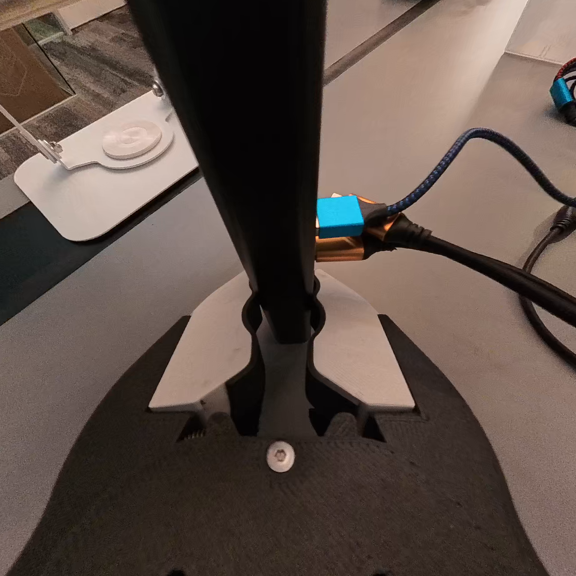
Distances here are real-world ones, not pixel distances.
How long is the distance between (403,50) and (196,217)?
356 mm

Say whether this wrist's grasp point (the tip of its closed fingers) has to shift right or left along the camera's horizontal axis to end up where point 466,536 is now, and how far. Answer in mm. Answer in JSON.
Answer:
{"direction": "right", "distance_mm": 30}

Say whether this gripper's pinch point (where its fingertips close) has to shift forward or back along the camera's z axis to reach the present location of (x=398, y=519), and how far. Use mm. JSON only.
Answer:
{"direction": "back", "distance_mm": 102}

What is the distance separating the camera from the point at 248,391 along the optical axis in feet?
0.23

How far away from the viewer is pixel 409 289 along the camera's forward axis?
0.562 feet

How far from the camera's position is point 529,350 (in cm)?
14.8

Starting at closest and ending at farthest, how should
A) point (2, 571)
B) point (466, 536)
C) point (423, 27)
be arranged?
point (466, 536), point (2, 571), point (423, 27)

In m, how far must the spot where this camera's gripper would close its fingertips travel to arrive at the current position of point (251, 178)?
0.10

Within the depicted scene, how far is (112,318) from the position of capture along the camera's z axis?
17.8cm

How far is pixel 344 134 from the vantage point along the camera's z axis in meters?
0.25

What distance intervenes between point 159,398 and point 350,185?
0.713 ft

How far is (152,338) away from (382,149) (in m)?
0.26

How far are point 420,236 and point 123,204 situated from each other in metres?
0.25

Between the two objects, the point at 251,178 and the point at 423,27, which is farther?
the point at 423,27

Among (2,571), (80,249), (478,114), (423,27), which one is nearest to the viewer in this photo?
(2,571)

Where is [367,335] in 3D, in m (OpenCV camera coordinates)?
(0.028, 0.017, 0.084)

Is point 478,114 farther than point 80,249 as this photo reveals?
Yes

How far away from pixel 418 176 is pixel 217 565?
26.4 centimetres

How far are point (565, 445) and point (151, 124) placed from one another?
0.42m

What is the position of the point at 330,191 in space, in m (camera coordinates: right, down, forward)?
(0.039, -0.087, 0.218)

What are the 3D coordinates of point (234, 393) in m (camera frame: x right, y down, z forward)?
(-0.015, 0.029, 0.068)

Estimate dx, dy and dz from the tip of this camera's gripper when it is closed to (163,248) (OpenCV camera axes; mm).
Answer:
(-105, -24, 60)

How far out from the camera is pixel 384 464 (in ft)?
0.16

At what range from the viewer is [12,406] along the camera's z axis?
0.15 meters

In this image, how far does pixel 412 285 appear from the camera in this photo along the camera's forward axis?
17.2 cm

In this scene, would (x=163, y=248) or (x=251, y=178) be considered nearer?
(x=251, y=178)

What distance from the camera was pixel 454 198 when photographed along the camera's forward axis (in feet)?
0.67
